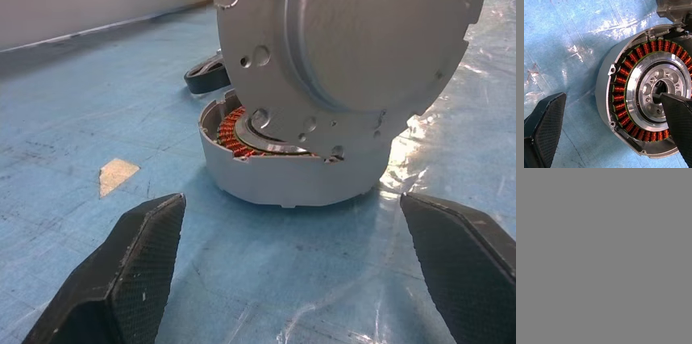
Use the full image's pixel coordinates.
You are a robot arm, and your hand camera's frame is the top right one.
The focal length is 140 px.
viewer distance to the spoked rotor @ (646, 87) ... 0.10 m
the surface at (691, 75) camera depth ... 0.12 m
depth to the surface at (687, 85) ... 0.11 m
the spoked rotor @ (646, 87) distance from the surface at (642, 37) ... 0.04 m
the surface at (691, 75) → the surface at (562, 43) length ... 0.11 m
camera depth of the surface at (577, 105) ... 0.11 m
